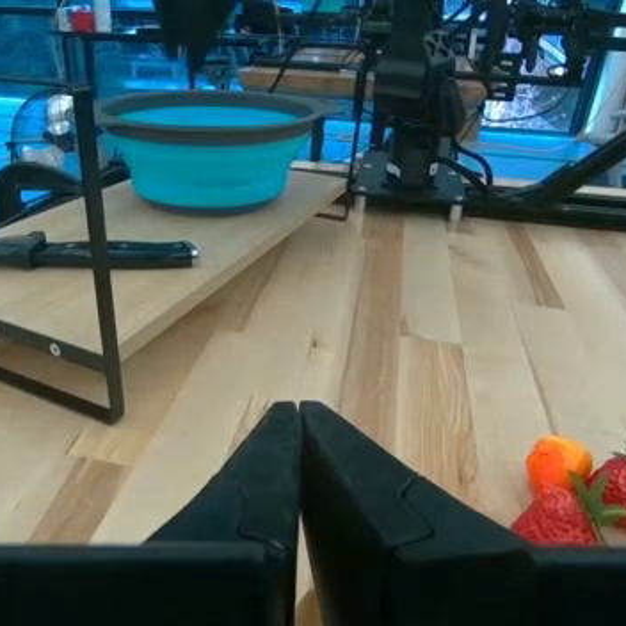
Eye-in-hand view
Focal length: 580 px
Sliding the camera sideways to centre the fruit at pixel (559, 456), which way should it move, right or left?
Right
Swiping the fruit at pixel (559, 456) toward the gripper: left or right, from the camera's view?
Left
